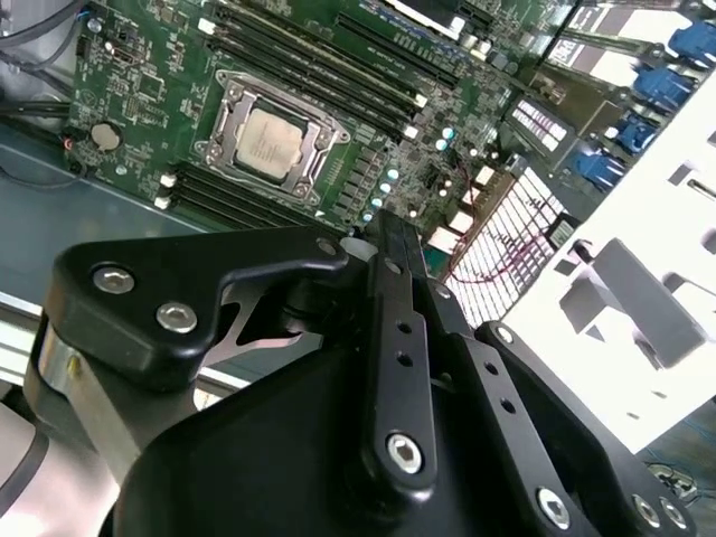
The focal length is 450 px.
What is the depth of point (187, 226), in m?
0.361
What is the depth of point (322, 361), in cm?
8.3
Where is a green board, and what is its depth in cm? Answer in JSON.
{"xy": [356, 60], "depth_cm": 29.8}
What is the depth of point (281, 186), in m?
0.343
